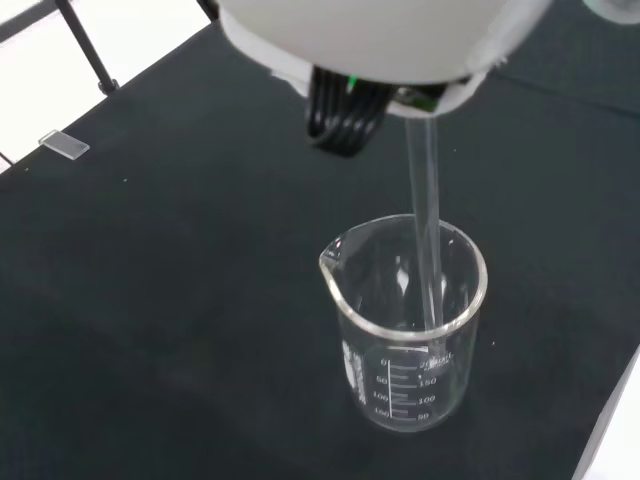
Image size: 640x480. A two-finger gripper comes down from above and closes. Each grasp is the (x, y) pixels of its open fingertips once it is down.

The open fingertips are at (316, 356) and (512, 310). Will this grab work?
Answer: Yes

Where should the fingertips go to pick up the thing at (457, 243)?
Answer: [[303, 308], [501, 310]]

